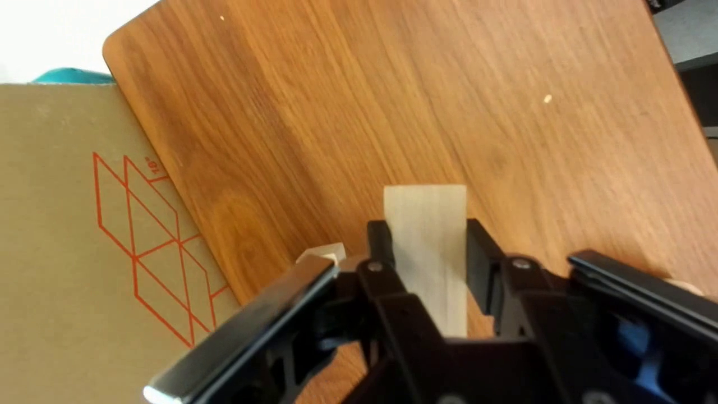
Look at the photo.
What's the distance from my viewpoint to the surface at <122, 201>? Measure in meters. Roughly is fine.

0.28 m

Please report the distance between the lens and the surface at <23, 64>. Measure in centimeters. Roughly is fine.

34 cm

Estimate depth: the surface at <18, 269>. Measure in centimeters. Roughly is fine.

21 cm

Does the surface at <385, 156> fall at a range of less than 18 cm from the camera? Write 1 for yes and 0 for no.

0

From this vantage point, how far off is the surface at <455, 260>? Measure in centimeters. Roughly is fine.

16 cm

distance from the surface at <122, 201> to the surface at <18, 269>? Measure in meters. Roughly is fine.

0.08 m

